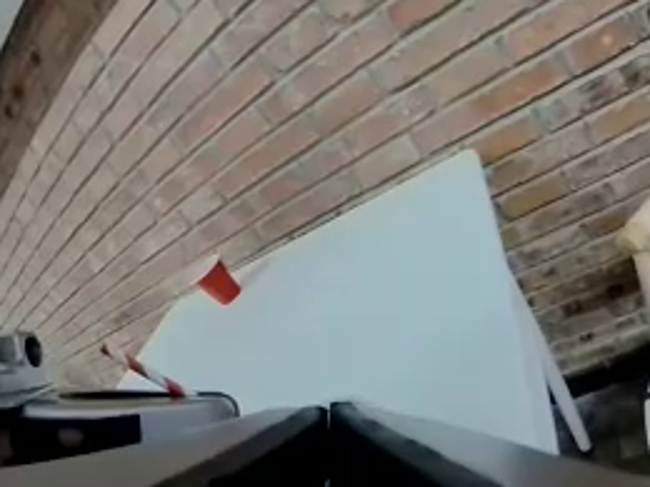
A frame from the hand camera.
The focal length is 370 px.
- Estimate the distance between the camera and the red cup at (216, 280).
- 0.688 m
